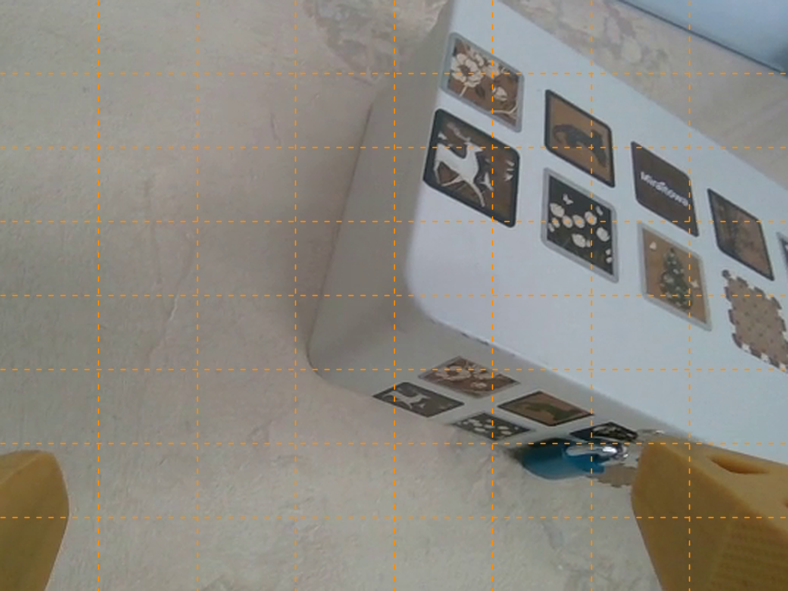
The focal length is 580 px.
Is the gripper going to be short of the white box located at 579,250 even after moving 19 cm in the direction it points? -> no
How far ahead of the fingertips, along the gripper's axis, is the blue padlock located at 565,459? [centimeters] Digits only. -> 11.1
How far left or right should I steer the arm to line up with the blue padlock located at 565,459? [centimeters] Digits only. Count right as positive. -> 9.4
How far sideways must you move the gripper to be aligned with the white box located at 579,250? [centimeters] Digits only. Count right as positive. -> 9.0
